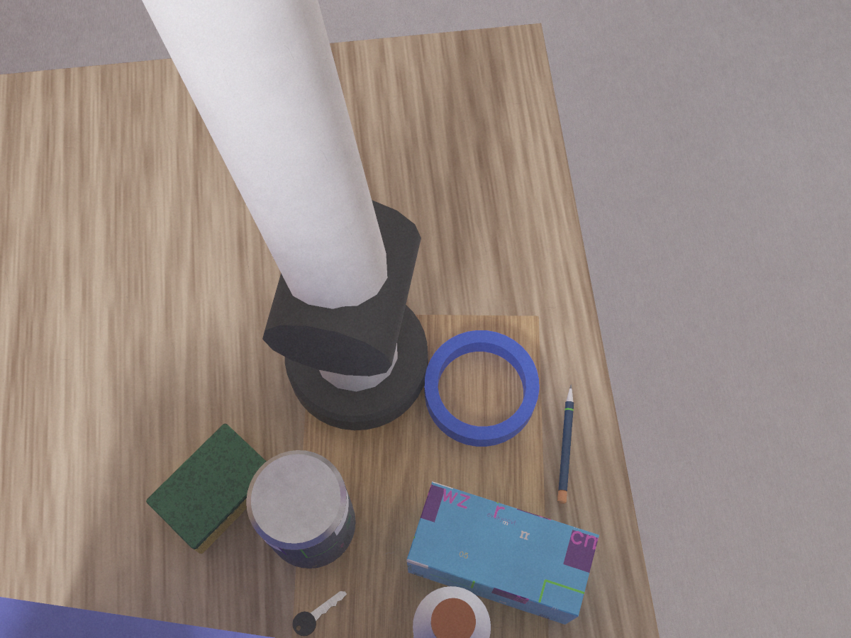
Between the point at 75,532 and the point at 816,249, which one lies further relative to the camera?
the point at 816,249

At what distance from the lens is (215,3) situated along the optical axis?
389mm

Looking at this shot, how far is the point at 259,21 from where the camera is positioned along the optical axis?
0.407m

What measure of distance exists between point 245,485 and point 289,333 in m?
0.188

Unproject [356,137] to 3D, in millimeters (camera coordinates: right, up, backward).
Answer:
(-68, 178, -971)

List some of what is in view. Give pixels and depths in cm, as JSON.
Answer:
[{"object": "box", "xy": [502, 553], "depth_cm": 74.8}, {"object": "pen", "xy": [566, 448], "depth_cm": 84.9}]

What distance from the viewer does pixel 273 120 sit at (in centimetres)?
46.6

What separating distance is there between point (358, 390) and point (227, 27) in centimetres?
47.2

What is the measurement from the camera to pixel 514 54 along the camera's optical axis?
39.64 inches

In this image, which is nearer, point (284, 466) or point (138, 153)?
point (284, 466)

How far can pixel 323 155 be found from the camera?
511 millimetres

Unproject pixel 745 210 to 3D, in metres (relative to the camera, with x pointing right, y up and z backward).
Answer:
(0.580, 0.196, -1.796)

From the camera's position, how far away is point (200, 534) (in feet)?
2.621

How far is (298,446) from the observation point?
0.858 metres

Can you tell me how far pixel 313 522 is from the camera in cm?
72.3

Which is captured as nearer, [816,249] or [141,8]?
[816,249]

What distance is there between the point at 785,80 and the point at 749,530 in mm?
872

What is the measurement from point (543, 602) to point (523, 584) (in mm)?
19
